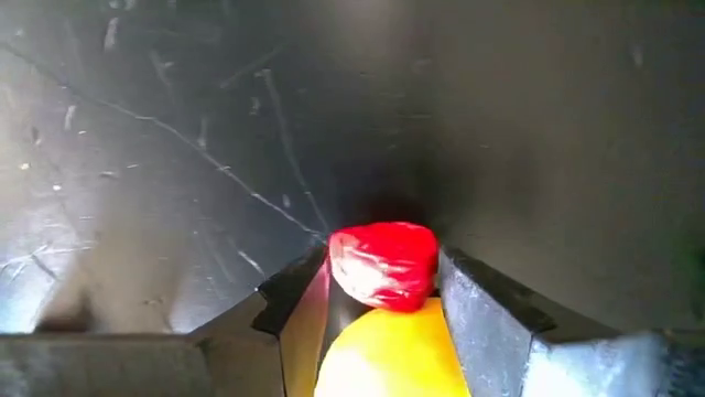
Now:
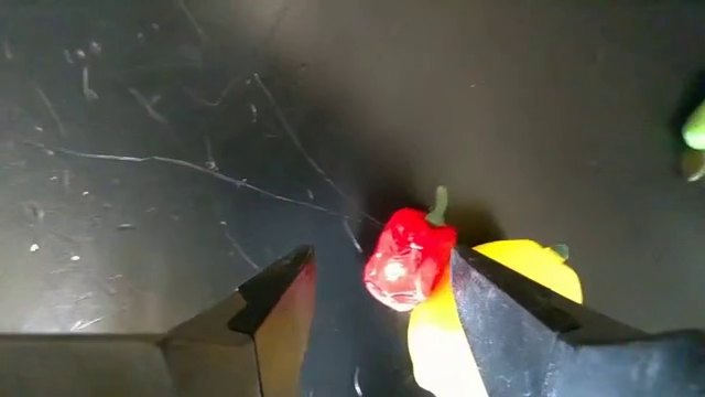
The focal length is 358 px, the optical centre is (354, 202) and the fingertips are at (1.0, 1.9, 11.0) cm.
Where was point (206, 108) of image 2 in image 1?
[212, 88]
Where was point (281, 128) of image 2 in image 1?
[276, 129]
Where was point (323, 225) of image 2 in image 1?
[290, 234]
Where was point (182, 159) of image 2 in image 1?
[176, 129]
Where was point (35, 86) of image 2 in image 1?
[67, 23]
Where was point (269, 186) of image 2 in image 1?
[249, 180]
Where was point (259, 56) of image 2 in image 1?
[275, 51]
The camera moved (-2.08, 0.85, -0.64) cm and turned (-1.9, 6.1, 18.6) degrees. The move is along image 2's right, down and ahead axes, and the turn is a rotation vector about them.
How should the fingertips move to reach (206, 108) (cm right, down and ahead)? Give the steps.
Match in image 1: (212, 88)
Lens distortion: small
Without the rotation = (212, 88) rotated by (1.9, -6.1, -18.6) degrees = (131, 130)
Disparity in x = 131 − 206 = -75 px
Pixels from centre = 131 − 354 = -223 px
Depth = (focal length × move right − pixels from centre × move ahead) ÷ disparity = (358 × (-2.08) − (-223) × (-0.64)) ÷ (-75) = (-744.64 − 142.72) ÷ (-75) = -887.36 ÷ (-75) = 11.8 cm
Right of the camera = (x − centre x) × depth ÷ focal length = (206 − 354) × 11.8 ÷ 358 = -4.9 cm
Down from the camera = (y − centre y) × depth ÷ focal length = (108 − 202) × 11.8 ÷ 358 = -3.1 cm
From the fingertips = (right, down, depth) − fingertips = (-4.9, -3.1, 11.8) − (1.0, 1.9, 11.0) = (-5.9, -5.0, 0.8) cm
If I closed now, would that point be between the fingertips? no
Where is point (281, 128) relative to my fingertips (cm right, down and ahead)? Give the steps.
Match in image 1: (276, 129)
Lens distortion: small
Without the rotation = (276, 129) rotated by (1.9, -6.1, -18.6) degrees = (213, 150)
Disparity in x = 213 − 281 = -68 px
Pixels from centre = 213 − 354 = -141 px
Depth = (focal length × move right − pixels from centre × move ahead) ÷ disparity = (358 × (-2.08) − (-141) × (-0.64)) ÷ (-68) = (-744.64 − 90.24) ÷ (-68) = -834.88 ÷ (-68) = 12.3 cm
Right of the camera = (x − centre x) × depth ÷ focal length = (281 − 354) × 12.3 ÷ 358 = -2.5 cm
Down from the camera = (y − centre y) × depth ÷ focal length = (128 − 202) × 12.3 ÷ 358 = -2.5 cm
From the fingertips = (right, down, depth) − fingertips = (-2.5, -2.5, 12.3) − (1.0, 1.9, 11.0) = (-3.5, -4.4, 1.3) cm
If I closed now, would that point be between the fingertips? no
